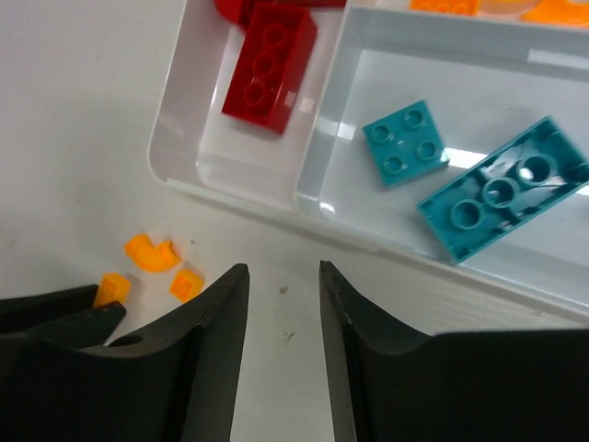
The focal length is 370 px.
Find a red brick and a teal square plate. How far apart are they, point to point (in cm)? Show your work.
Red brick: at (269, 64), depth ~ 19.6 cm
Teal square plate: at (405, 142), depth ~ 16.7 cm
Offset across the image ~ 8.1 cm
Depth offset = 19.6 - 16.7 = 2.9 cm
Distance = sqrt(offset across the image**2 + depth offset**2) = sqrt(8.1**2 + 2.9**2) = 8.6 cm
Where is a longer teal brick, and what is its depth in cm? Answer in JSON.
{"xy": [505, 202], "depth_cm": 15.3}
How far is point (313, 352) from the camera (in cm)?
20.7
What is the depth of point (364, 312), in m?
0.091
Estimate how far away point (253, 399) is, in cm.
22.1
